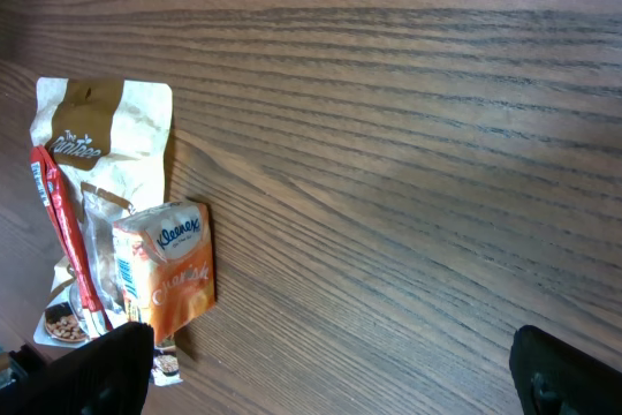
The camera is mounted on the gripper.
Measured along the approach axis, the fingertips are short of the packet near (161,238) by 11 cm.
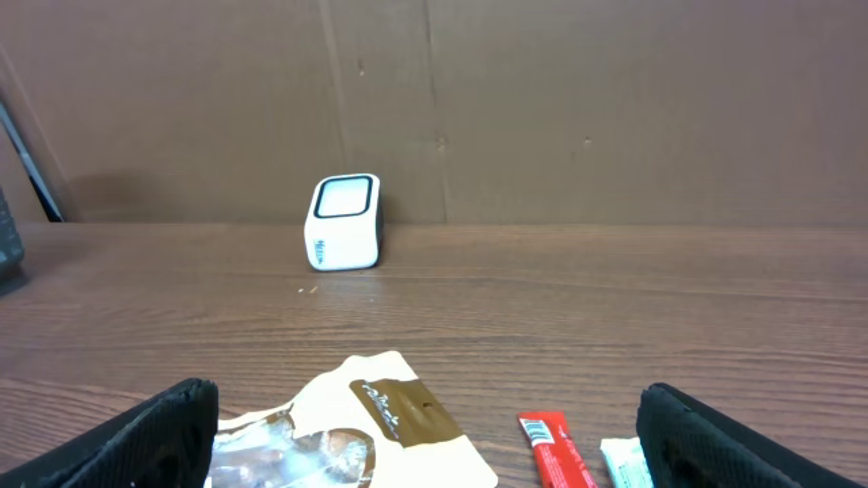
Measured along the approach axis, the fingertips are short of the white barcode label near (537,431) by 15 cm.
